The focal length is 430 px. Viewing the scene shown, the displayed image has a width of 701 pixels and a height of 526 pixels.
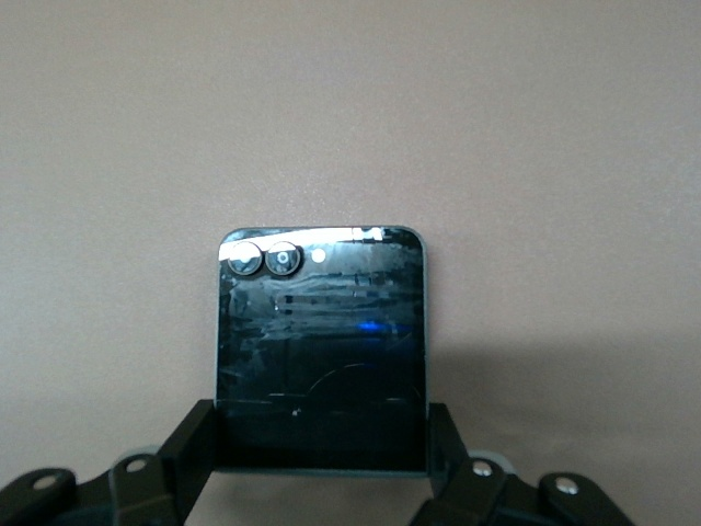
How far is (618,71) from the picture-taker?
160mm

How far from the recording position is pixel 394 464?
0.141 m

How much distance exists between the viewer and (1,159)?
0.610ft

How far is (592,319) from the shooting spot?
152 mm

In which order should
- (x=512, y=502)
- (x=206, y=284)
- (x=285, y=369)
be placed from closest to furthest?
(x=512, y=502), (x=285, y=369), (x=206, y=284)

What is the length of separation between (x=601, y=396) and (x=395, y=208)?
10.0 cm

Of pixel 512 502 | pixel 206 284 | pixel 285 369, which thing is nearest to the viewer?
pixel 512 502

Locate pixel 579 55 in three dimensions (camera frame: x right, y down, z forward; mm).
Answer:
(87, -81, 162)

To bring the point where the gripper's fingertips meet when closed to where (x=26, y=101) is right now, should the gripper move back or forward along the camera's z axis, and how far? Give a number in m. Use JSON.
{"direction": "forward", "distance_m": 0.024}

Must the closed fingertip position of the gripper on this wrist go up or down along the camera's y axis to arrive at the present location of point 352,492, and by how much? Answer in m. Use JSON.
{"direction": "down", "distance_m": 0.024}

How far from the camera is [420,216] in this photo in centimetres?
16.3

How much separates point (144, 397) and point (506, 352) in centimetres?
14.2

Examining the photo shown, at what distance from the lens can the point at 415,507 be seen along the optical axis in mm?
152

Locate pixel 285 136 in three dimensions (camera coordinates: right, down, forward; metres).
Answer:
(-0.028, -0.052, 0.172)

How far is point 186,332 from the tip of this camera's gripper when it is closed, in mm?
65

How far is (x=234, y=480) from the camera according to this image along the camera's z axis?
0.161m

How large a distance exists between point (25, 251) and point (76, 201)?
0.031m

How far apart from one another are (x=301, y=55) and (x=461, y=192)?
0.087 m

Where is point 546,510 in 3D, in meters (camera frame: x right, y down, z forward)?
(0.046, 0.058, 0.100)

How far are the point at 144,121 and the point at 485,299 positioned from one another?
15.9 cm

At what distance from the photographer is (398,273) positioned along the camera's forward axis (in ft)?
0.493

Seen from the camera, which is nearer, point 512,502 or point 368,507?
point 512,502

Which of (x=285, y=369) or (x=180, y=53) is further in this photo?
(x=180, y=53)

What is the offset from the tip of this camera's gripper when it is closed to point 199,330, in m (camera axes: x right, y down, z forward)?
(-0.050, -0.034, 0.004)

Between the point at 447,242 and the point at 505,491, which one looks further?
the point at 447,242

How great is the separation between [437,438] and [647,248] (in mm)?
103

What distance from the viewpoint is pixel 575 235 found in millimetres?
156
